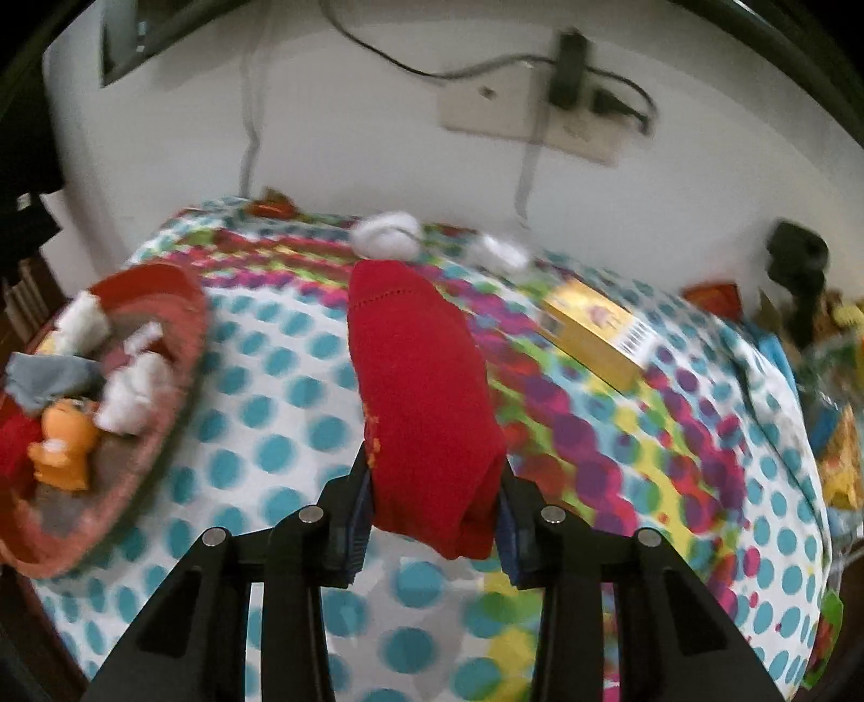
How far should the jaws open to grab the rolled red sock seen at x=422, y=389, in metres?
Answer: Somewhere near 0.04 m.
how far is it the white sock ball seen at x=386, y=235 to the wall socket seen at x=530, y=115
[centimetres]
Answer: About 17 cm, straight-line.
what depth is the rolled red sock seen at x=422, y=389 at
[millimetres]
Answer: Estimated at 92 mm.
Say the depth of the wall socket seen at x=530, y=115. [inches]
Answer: The depth is 9 in.
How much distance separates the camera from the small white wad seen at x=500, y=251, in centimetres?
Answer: It's about 26 cm away.
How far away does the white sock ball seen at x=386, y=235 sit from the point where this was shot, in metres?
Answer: 0.26 m.
